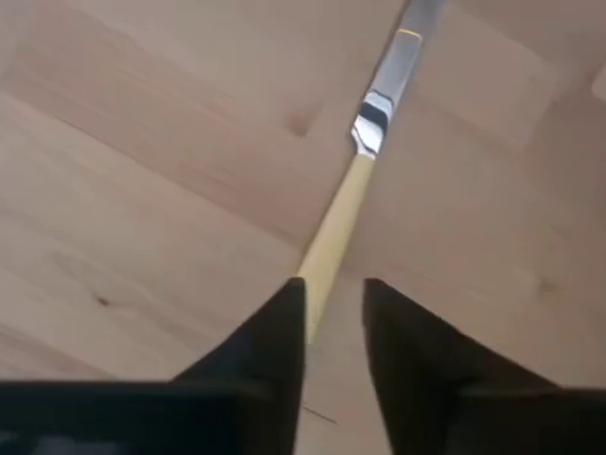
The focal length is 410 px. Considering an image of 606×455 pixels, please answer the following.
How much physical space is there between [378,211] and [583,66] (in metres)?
0.118

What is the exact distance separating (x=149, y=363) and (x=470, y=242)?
0.157 meters

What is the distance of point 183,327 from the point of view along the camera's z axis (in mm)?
184

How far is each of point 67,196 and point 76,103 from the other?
42 millimetres

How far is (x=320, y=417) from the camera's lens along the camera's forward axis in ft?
0.622

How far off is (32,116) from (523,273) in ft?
0.768

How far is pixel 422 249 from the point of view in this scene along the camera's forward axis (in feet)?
0.619

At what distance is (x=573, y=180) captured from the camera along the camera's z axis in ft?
0.628

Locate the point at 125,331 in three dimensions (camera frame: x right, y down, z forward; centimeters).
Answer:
(-8.0, 4.7, 18.3)

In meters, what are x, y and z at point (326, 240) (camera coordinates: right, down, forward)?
(0.010, 0.006, 0.184)

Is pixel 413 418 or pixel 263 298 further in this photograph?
pixel 263 298

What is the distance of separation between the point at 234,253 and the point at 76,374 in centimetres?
9.1

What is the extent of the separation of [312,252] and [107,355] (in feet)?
0.342

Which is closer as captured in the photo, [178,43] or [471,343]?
[471,343]

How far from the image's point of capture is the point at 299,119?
0.601ft

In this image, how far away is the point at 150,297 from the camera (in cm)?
18.3

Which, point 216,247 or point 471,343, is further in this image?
point 216,247

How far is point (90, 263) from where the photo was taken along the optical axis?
181mm

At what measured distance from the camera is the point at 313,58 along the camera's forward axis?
183mm

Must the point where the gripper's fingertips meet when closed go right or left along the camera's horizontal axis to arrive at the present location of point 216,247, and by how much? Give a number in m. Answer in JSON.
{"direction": "left", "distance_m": 0.047}

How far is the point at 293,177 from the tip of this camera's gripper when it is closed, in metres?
0.086

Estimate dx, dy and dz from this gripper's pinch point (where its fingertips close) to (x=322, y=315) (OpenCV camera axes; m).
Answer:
(0.000, 0.021, 0.073)

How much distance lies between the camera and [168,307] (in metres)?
0.184

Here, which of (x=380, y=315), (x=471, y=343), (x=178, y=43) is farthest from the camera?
(x=178, y=43)

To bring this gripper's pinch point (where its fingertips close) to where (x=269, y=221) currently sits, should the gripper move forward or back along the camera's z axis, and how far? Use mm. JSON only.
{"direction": "forward", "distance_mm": 75}

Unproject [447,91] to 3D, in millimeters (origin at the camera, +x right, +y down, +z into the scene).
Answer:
(66, -62, 187)

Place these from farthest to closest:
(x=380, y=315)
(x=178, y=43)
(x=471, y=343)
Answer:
(x=178, y=43)
(x=380, y=315)
(x=471, y=343)
